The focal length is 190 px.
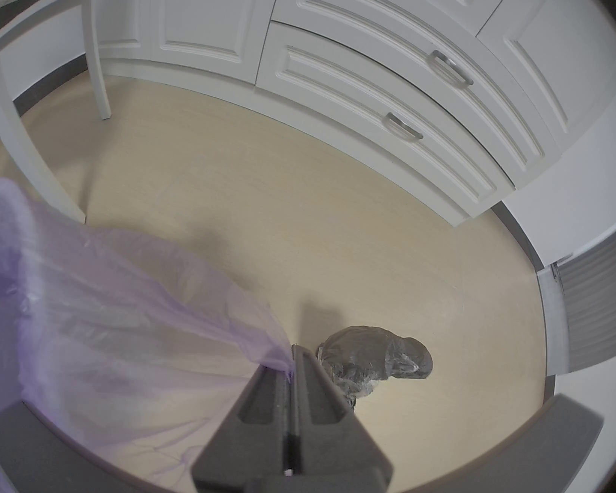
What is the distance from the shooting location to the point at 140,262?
228 millimetres

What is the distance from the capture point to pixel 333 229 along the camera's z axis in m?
0.410

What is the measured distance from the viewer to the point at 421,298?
0.427m

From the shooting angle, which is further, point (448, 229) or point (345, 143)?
point (448, 229)

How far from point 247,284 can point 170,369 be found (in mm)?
171

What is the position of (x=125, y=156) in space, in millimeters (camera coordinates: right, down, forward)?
(-394, -201, 294)

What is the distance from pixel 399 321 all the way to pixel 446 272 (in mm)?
271

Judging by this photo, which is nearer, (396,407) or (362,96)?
(396,407)

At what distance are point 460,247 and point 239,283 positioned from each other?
73.8 centimetres

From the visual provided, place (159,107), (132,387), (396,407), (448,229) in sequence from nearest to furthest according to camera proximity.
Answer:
(132,387)
(396,407)
(159,107)
(448,229)

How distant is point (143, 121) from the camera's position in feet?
1.146

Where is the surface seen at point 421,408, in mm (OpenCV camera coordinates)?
(248, 336, 307)

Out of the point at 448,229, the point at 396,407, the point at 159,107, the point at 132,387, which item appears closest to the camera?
the point at 132,387

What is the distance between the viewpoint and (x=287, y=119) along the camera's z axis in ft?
1.675

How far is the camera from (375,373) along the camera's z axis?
0.516 ft

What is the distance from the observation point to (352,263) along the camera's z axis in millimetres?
390

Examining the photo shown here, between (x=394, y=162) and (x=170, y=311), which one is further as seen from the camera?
(x=394, y=162)

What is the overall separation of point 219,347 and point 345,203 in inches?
15.39

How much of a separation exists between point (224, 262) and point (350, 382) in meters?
0.246

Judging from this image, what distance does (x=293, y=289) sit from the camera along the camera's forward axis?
0.321 meters

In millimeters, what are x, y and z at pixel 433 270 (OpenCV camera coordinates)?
(343, 64, 487)

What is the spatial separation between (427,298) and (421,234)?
7.48 inches

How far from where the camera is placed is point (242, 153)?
0.414 m
